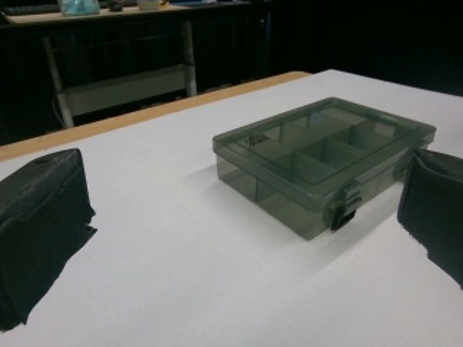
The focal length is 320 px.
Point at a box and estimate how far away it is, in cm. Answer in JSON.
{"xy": [312, 161], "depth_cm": 28.3}
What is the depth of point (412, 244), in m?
0.25
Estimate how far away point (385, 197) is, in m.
0.31
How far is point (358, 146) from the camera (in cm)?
34.9
